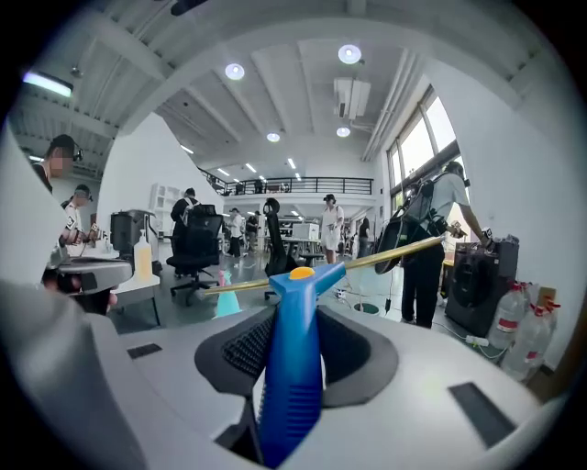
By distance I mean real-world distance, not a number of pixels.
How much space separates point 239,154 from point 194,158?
3.331m

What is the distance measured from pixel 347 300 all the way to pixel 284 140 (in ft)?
24.382

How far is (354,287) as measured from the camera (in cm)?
216.9

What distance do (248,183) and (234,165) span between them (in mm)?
1342

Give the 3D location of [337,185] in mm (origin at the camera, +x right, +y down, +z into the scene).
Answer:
(1982, -2421, 6212)

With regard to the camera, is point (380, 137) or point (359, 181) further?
point (359, 181)

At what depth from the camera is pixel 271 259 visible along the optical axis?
1.399 metres

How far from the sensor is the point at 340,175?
6.144 m

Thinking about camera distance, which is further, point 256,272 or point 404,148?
point 404,148

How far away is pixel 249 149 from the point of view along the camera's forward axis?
6554mm

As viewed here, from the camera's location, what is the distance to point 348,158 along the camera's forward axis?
233.36 inches

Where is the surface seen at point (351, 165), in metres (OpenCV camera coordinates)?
(2.664, -3.418, 5.971)

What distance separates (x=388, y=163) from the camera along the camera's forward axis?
4.670m

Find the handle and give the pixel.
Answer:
(294, 367)

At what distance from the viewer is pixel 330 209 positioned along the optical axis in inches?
105.82

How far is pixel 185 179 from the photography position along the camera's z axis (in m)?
3.298

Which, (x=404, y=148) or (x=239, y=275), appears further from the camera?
(x=404, y=148)

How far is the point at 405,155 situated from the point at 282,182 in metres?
5.522
